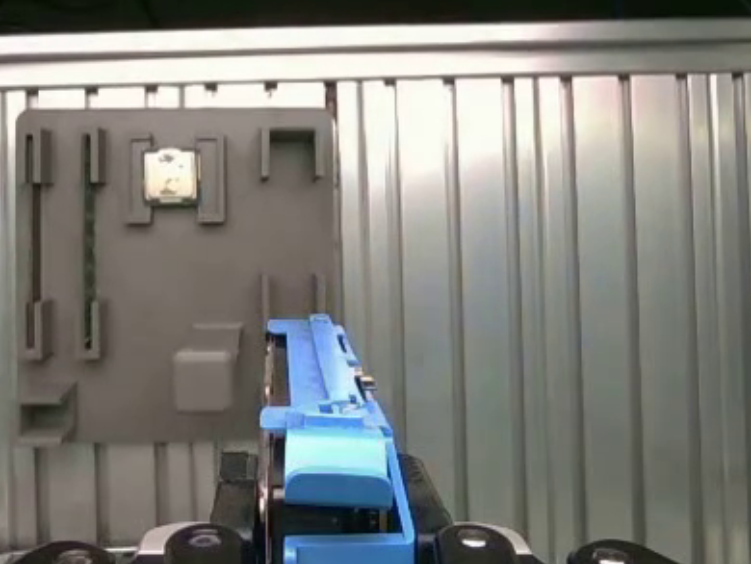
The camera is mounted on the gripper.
> Does a rightward nudge carry the grey parts tray at x=180, y=230 away from the centre or toward the centre of the image?
toward the centre
> For someone standing in front of the camera and facing it, is the grey parts tray at x=180, y=230 to their right or left?
right
